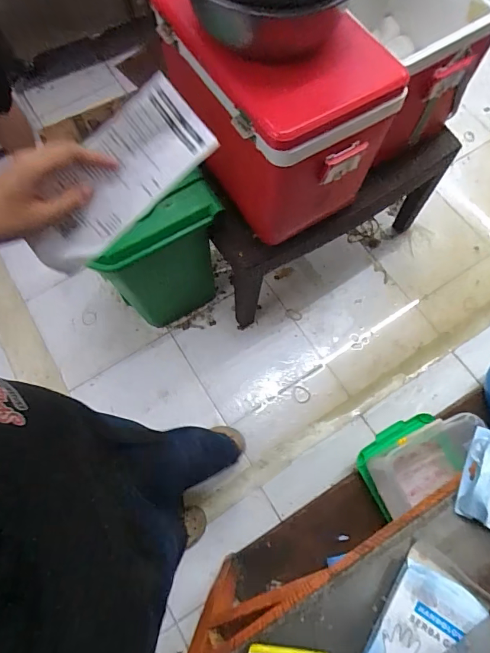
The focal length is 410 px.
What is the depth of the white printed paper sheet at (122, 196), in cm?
40.2
